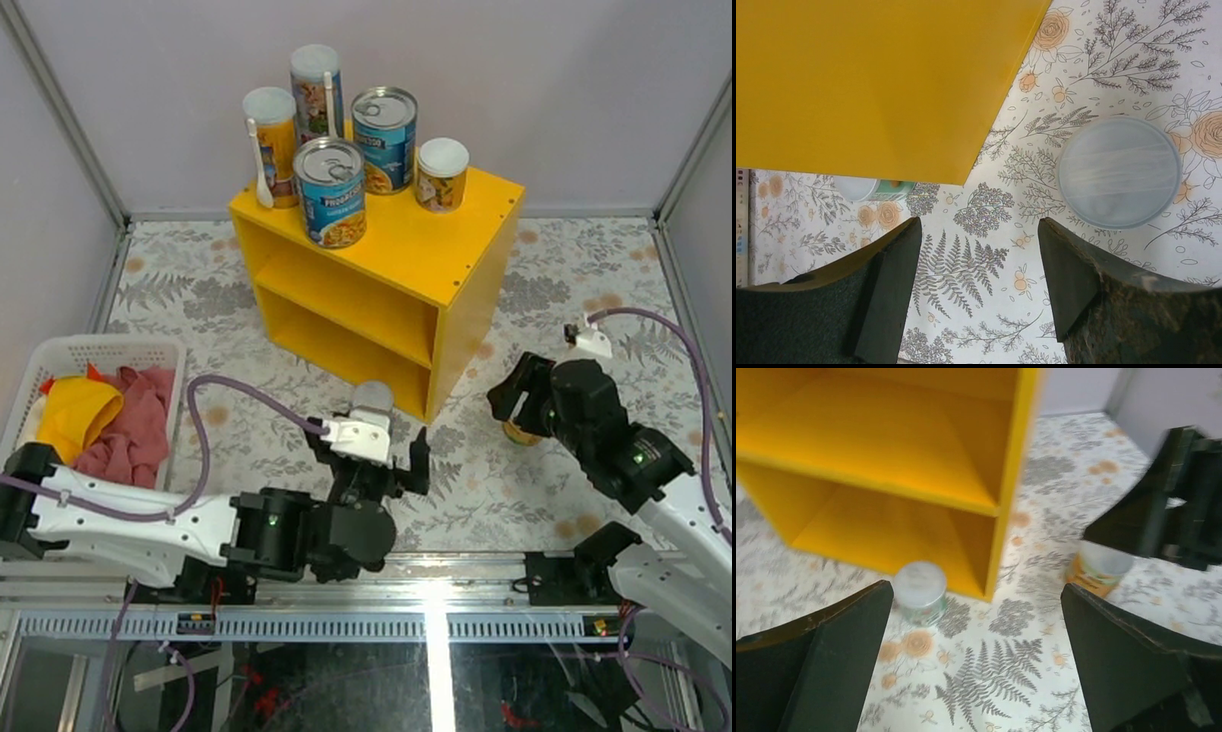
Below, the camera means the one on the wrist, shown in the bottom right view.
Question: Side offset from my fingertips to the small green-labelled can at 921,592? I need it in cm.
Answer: I'd say 7 cm left.

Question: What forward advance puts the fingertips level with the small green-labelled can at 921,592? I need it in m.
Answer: About 0.12 m.

